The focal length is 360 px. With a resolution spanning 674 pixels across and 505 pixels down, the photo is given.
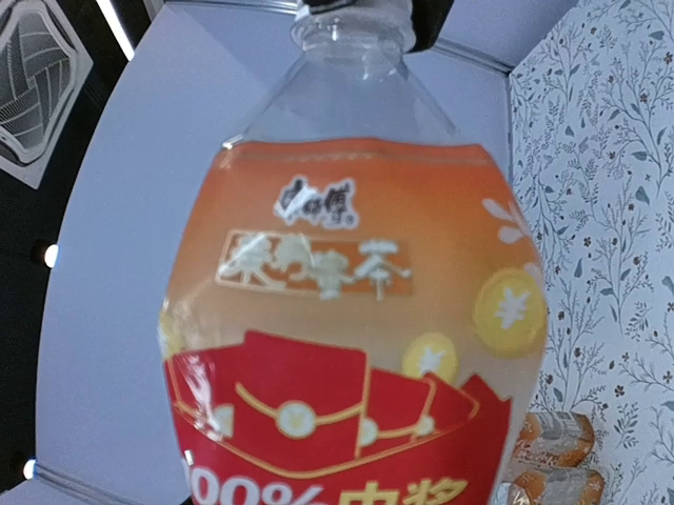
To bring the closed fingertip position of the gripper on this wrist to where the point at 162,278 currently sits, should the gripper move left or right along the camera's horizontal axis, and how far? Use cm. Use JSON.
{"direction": "left", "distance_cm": 32.5}

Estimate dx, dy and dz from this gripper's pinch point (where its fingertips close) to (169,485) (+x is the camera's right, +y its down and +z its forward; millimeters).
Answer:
(-329, 421, 462)

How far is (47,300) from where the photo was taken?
22.82 inches

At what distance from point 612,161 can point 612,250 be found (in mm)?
140

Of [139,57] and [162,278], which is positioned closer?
[162,278]

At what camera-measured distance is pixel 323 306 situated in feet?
0.132

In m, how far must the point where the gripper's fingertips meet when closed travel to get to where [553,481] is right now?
0.395

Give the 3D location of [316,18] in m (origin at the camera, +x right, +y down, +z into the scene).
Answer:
(-0.004, -0.054, 0.073)

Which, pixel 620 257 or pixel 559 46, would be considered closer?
pixel 620 257

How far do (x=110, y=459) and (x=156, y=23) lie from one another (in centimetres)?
102.4

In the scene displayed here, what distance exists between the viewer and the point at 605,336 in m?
0.395

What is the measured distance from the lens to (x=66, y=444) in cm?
53.2

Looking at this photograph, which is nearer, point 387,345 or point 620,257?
point 387,345

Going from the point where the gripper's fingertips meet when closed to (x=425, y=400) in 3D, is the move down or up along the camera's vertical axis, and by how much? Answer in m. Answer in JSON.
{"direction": "up", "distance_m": 0.034}

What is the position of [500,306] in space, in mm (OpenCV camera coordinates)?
(21, 8, 42)

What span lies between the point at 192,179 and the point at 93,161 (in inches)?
9.71

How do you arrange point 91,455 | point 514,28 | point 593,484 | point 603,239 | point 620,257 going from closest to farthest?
point 593,484, point 620,257, point 603,239, point 91,455, point 514,28

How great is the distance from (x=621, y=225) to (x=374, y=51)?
51.7 centimetres

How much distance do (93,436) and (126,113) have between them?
0.695m

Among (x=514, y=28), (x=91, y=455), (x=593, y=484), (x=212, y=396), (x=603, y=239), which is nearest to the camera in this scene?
(x=212, y=396)

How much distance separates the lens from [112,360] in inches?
23.02

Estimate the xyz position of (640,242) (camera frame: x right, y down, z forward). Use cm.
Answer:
(40.8, -0.7, 35.8)

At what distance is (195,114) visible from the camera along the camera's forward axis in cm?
69.1

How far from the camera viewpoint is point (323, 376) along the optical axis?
0.130 ft

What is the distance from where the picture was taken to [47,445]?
52.2 centimetres

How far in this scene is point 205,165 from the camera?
67.5 centimetres

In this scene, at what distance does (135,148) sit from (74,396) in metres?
0.533
